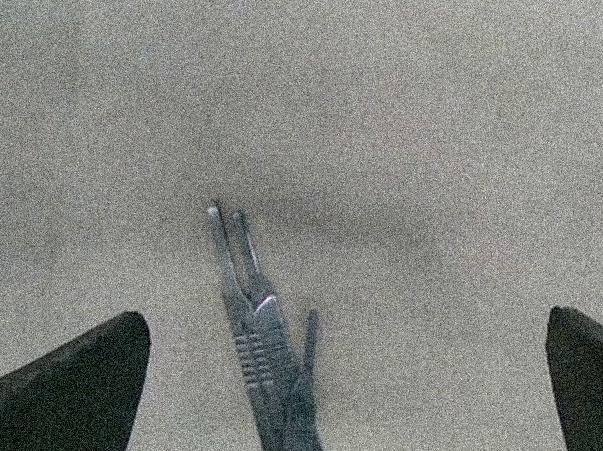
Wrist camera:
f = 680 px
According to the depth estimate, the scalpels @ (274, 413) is 23.5 cm from the camera.
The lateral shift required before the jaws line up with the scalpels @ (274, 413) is 3.0 cm left.
